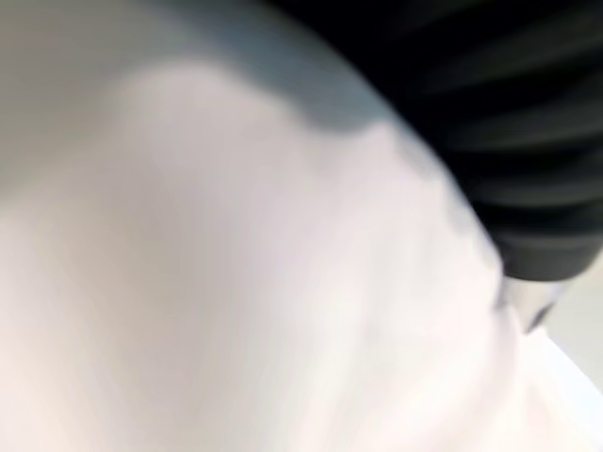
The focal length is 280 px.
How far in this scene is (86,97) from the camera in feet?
0.395

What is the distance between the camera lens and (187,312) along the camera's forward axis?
0.127 m

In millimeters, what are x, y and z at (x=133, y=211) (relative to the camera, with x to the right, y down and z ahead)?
(-76, -10, 124)

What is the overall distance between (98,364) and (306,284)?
0.312ft

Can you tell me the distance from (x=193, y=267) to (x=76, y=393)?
0.068 meters

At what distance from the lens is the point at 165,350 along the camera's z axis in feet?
0.411

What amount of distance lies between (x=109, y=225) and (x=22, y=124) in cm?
5.1

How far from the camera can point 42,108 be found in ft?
0.379

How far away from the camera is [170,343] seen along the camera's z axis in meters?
0.126

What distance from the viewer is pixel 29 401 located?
0.370 ft

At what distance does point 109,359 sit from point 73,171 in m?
0.081

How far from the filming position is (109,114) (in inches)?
4.82

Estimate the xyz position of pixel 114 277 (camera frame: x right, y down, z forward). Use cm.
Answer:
(-8.3, 1.8, 12.2)

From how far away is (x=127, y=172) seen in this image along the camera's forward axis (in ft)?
0.404

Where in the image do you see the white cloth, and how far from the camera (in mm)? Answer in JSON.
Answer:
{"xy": [236, 283], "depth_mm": 128}
